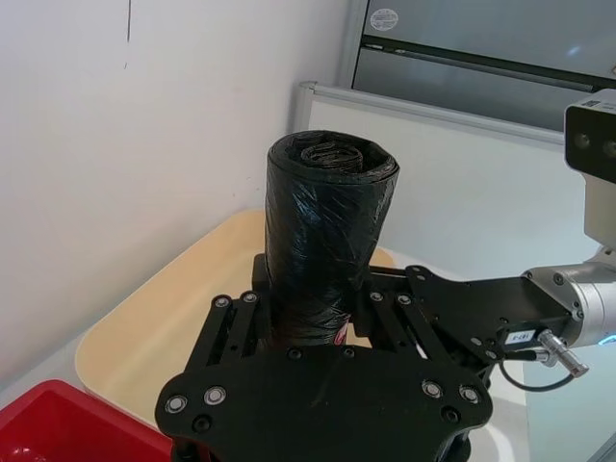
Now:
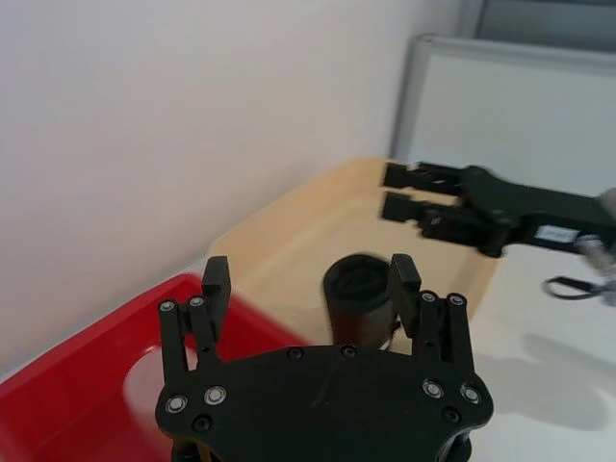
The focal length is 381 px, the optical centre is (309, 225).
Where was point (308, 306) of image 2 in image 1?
hidden
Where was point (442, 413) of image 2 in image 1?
on the gripper
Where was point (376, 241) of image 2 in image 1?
hidden
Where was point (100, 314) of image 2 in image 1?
out of view
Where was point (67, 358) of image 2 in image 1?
out of view
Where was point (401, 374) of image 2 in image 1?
on the gripper
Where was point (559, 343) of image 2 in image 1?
hidden
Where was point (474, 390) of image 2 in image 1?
on the gripper
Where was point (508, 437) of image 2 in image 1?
out of view
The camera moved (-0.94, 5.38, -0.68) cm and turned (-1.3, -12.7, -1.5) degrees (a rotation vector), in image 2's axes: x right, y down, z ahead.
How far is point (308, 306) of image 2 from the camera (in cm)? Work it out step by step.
Match in image 1: hidden, so can't triangulate
Depth by eye ≈ 44.4 cm
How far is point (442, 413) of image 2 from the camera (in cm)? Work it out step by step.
Match in image 1: it moves with the camera, so can't triangulate
Depth by eye ≈ 9.9 cm
